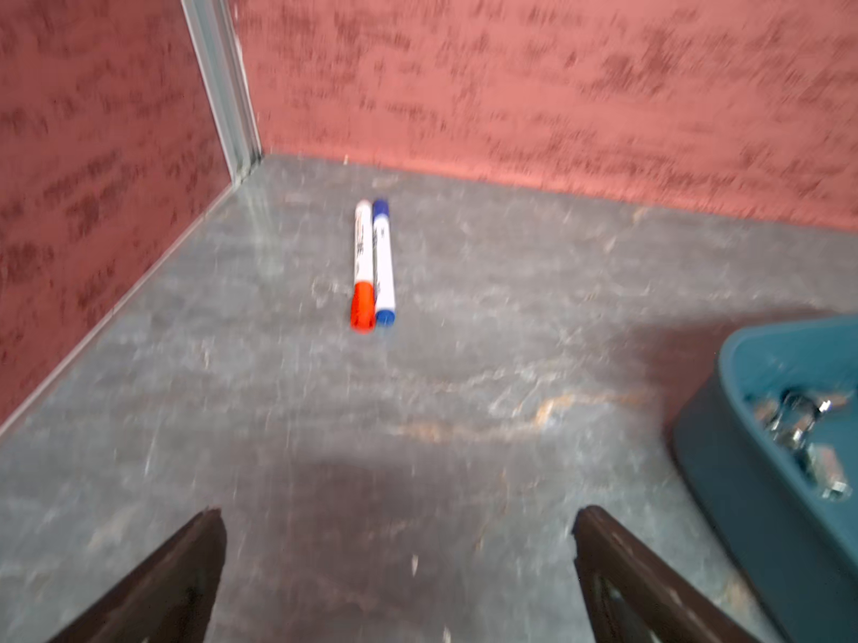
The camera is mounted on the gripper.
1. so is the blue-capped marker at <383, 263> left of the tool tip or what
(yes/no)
Yes
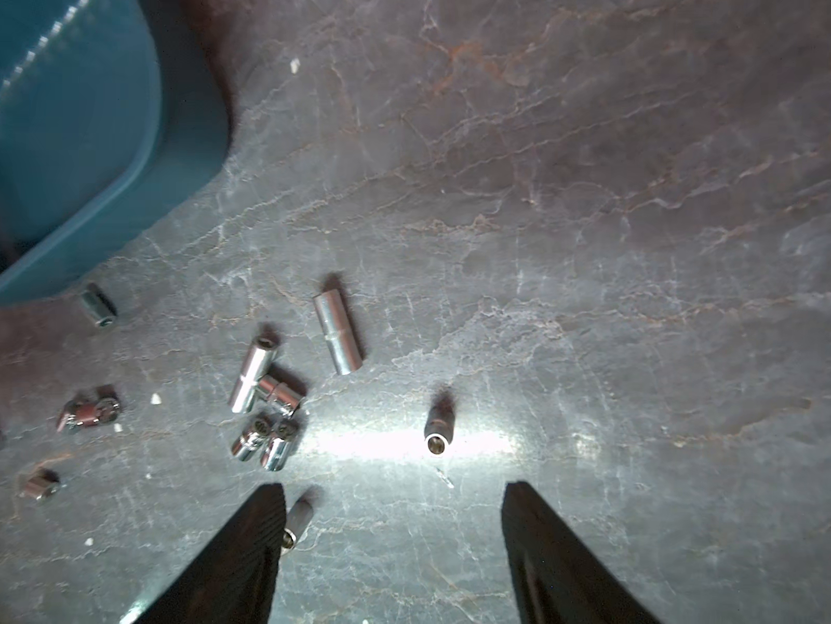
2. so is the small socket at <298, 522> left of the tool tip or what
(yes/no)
Yes
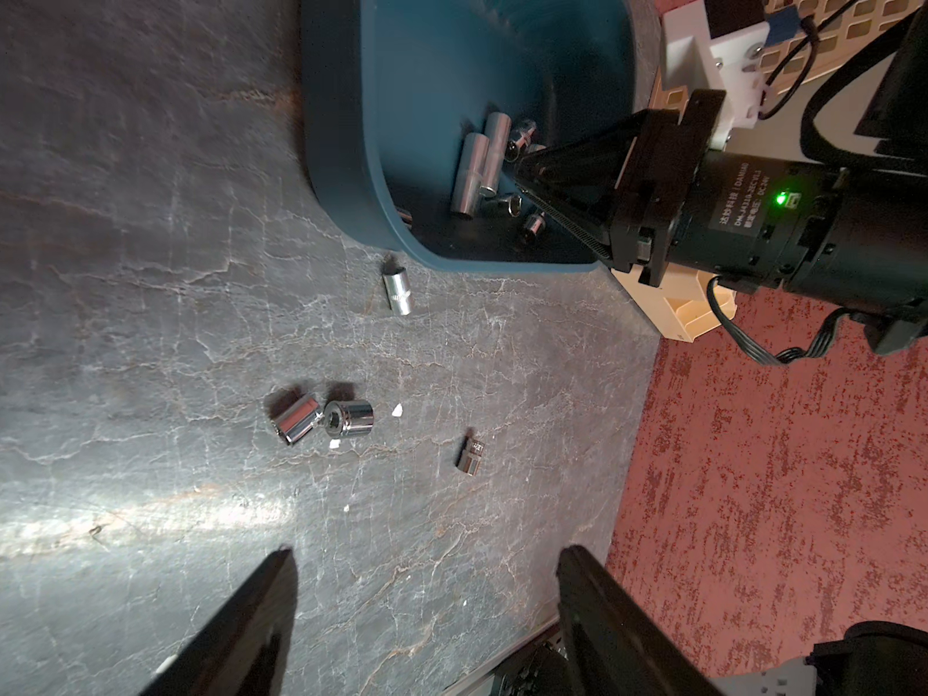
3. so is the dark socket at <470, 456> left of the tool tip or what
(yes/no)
No
